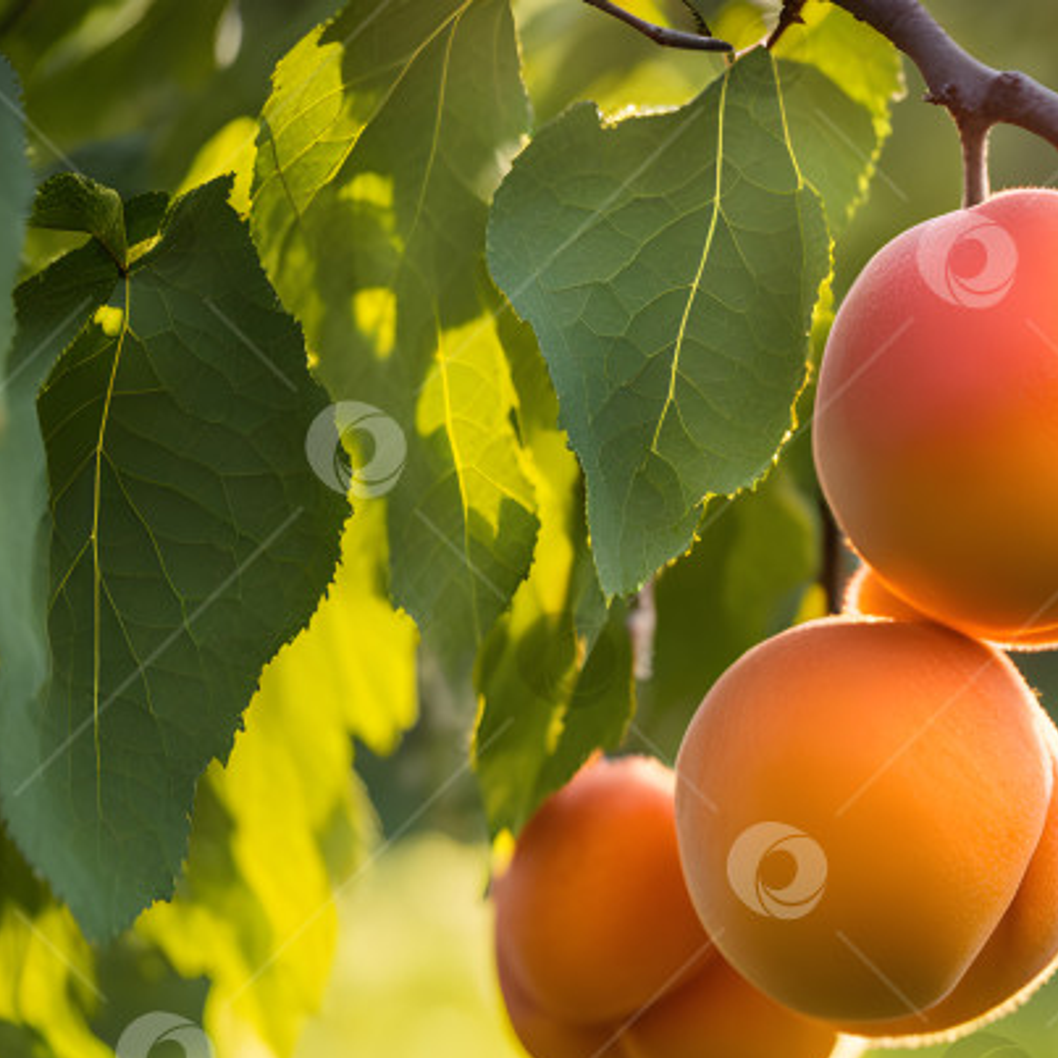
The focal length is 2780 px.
camera to the green leaf at pixel <158, 555> distance pls
Report lengths in centimeters.
29.2
Relative to the camera, is pixel <56, 954> farther off than pixel <140, 368>?
Yep
The apricot at pixel <1027, 421> is less than 70 centimeters from camera, true?
Yep
How far into the scene is pixel <778, 93>, counting from the camera, in centimeters?
31.1
Does pixel <316, 208> fall at a range of less than 20 centimeters from the camera?
Nope
